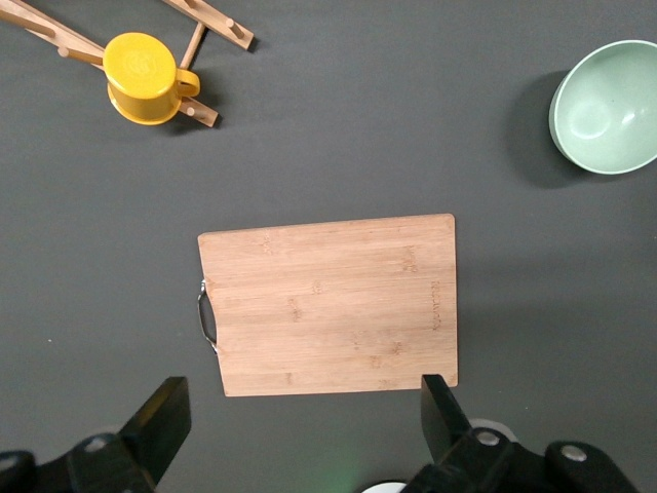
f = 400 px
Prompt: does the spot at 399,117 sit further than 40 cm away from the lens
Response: Yes

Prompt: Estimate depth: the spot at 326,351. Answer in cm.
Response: About 54.8 cm

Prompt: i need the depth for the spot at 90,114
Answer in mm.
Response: About 506 mm

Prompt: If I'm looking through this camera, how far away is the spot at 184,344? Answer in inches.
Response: About 22.4 in

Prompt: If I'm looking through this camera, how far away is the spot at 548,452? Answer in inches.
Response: About 3.9 in

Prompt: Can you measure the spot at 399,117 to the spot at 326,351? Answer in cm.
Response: About 32.1 cm

